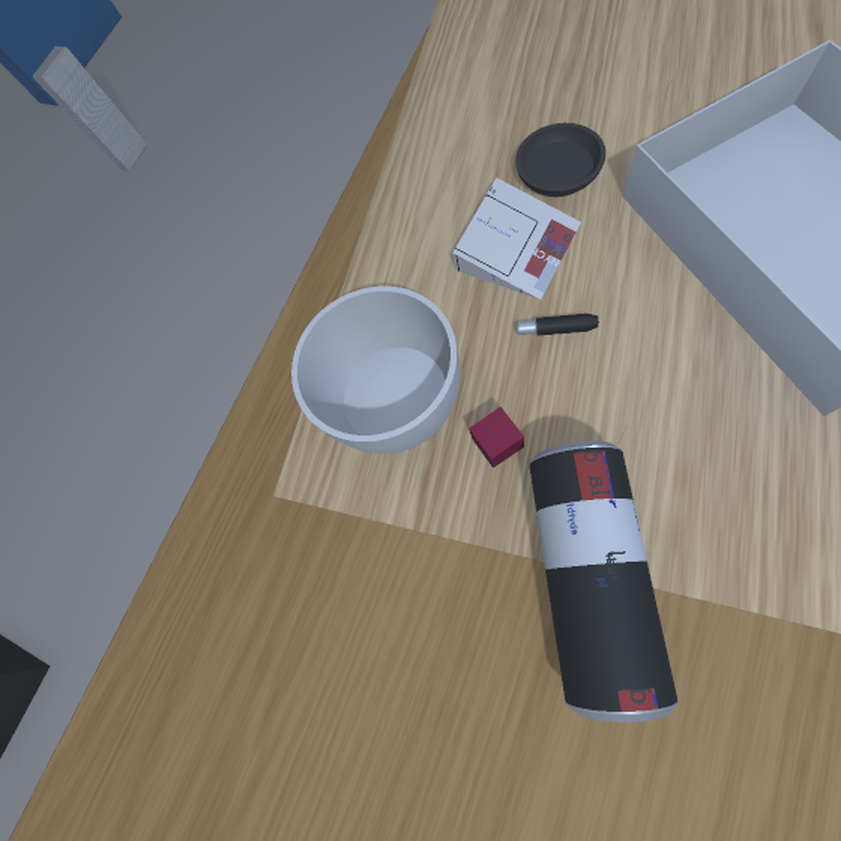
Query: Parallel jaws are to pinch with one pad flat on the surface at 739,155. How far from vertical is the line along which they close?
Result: 0 deg.
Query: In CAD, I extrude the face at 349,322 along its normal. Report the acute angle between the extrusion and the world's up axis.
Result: 85 deg.
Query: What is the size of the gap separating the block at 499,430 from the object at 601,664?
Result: 1.4 cm.
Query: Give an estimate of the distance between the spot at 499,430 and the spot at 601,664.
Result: 13.6 cm.
